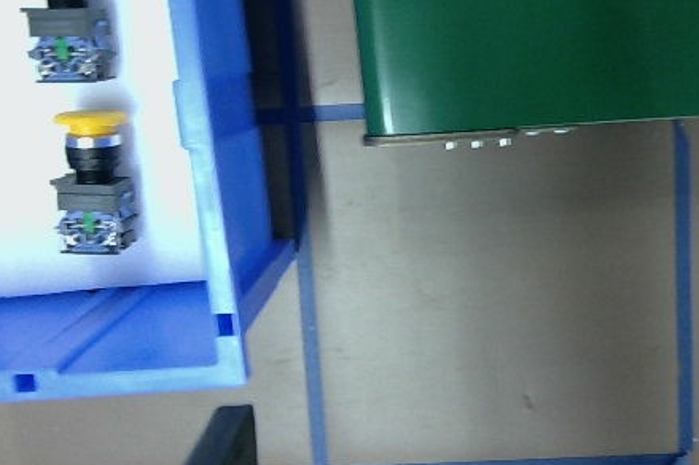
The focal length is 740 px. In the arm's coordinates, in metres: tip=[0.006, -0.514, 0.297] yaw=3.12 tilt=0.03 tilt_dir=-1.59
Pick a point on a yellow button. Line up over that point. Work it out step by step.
Yellow button: pixel (85, 123)
Spot straight below the gripper: (454, 204)
Gap right in the picture ~ -0.199 m
Gap up in the picture ~ 0.058 m
Picture right, in the arm's axes = (cos(yaw), sin(yaw)) = (cos(3.12), sin(3.12)) = (-1.000, 0.022)
Picture up, in the arm's axes = (-sin(yaw), cos(yaw)) = (-0.022, -1.000)
Move = gap right * picture right + gap up * picture up = -0.199 * (-1.000, 0.022) + 0.058 * (-0.022, -1.000) = (0.198, -0.062) m
Goal = tip + move = (0.006, -0.514) + (0.198, -0.062) = (0.204, -0.576) m
Length of the move = sqrt(0.198**2 + (-0.062)**2) = 0.207 m
Lined up already (within 0.02 m)? 0.207 >= 0.02, so no
